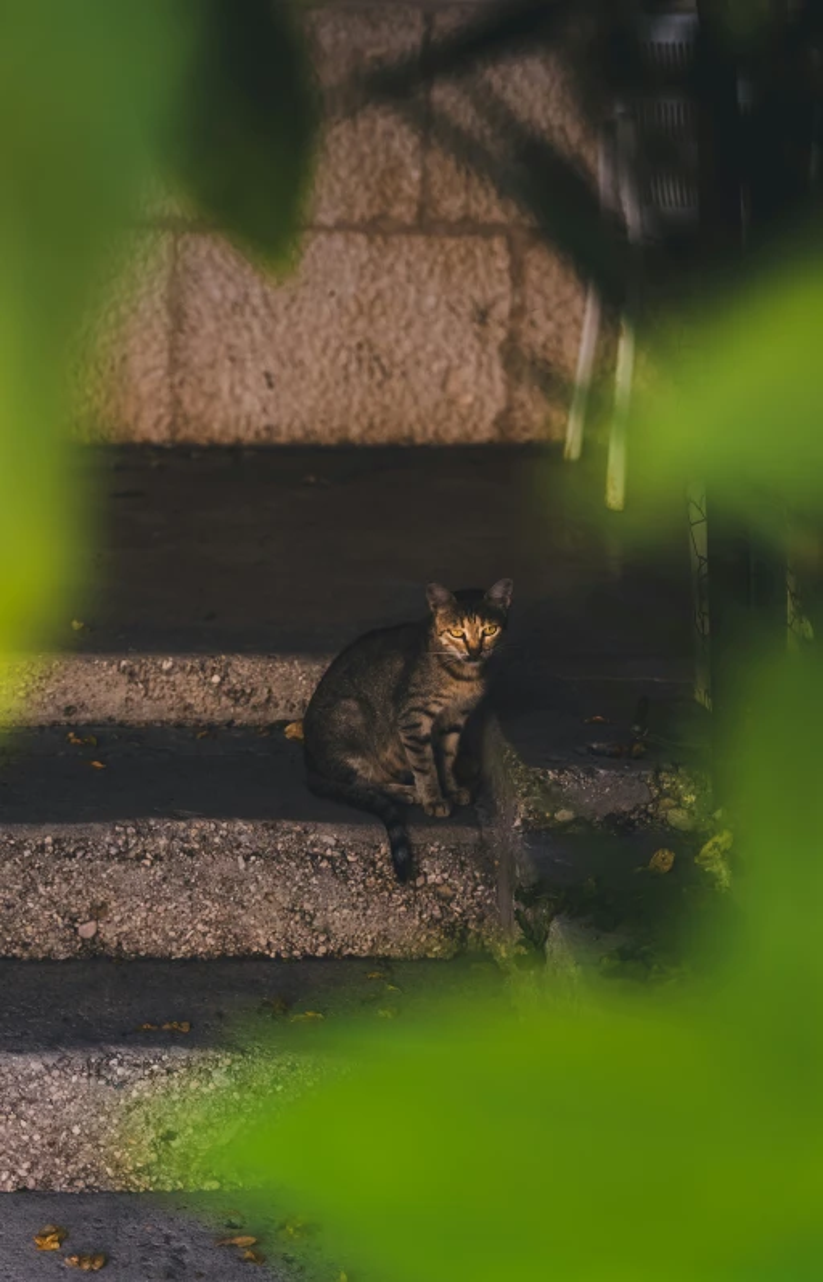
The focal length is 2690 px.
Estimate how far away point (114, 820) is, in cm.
350.0
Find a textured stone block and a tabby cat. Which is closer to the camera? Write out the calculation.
Textured stone block: pixel (346, 342), depth ~ 491.0 cm
Tabby cat: pixel (404, 710), depth ~ 384.8 cm
Depths: 384.8 < 491.0
Answer: tabby cat
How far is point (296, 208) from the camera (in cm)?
165.1
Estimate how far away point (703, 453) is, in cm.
155.8
